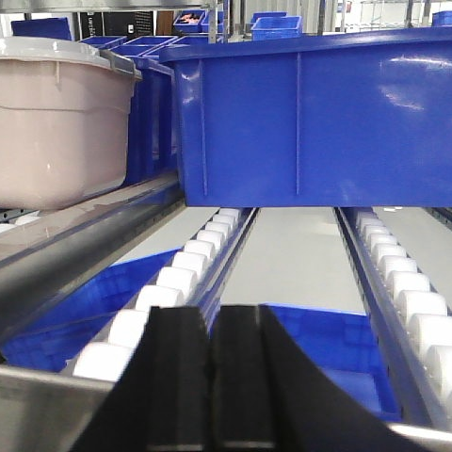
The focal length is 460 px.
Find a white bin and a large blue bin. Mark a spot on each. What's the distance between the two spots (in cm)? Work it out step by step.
White bin: at (15, 121), depth ≈ 41.4 cm
Large blue bin: at (376, 118), depth ≈ 45.7 cm
Gap across the image ≈ 33.4 cm
Depth gap = 45.7 − 41.4 = 4.3 cm
Straight-line distance = √(gap across the image² + depth gap²) = √(33.4² + 4.3²) = 33.7 cm
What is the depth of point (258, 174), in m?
0.494
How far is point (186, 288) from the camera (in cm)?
30.4
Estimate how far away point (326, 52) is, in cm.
44.9
